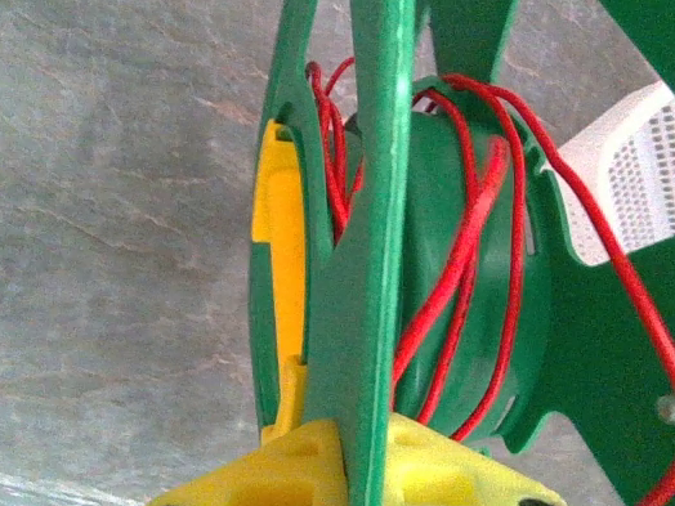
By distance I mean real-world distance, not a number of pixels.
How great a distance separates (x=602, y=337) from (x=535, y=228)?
0.034 metres

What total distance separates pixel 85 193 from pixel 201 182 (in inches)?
2.59

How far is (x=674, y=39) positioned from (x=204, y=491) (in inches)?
4.83

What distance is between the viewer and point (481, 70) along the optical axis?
15.7cm

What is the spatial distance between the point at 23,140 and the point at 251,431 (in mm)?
231

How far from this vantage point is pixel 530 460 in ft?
1.735

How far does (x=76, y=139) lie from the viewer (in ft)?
0.939

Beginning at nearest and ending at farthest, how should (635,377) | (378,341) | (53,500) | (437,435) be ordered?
(378,341) → (437,435) → (635,377) → (53,500)

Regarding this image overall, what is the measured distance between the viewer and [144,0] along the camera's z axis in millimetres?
295

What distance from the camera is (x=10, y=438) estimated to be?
0.943 feet

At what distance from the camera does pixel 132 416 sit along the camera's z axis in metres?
0.319

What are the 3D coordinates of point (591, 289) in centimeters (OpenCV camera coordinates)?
(6.3, 0.9, 12.3)

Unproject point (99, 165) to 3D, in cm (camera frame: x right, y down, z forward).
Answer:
(-13.5, -5.0, 29.3)

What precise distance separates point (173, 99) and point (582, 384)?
275mm

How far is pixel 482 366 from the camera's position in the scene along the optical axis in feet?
0.416

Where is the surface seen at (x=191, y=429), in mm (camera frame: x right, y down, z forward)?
(-97, 117, 338)

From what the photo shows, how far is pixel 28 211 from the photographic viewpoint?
279mm

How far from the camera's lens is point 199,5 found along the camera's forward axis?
1.016ft

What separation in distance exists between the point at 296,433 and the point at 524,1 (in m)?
0.478

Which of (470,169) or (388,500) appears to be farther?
(470,169)

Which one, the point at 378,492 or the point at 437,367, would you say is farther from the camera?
the point at 437,367

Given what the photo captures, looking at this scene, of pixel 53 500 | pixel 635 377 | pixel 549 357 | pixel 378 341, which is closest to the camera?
pixel 378 341

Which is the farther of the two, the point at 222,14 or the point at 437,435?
the point at 222,14
